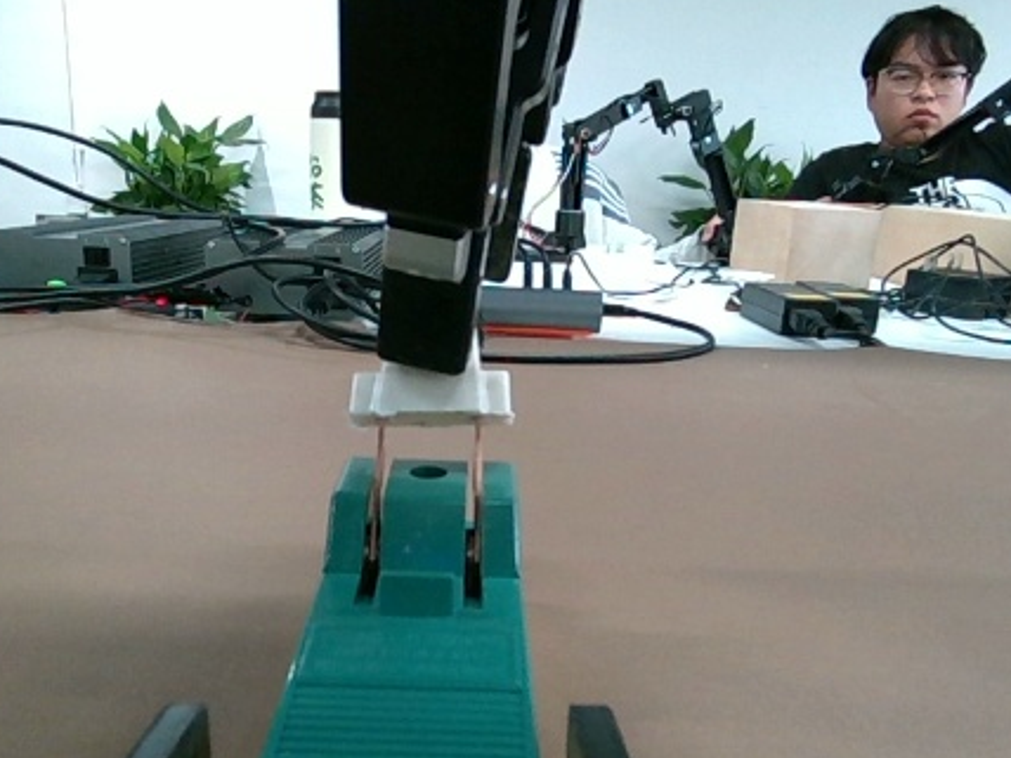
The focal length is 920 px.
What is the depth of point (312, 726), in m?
0.144
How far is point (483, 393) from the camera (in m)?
0.214
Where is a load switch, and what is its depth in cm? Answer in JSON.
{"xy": [407, 688], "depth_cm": 15.4}
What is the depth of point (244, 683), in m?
0.211
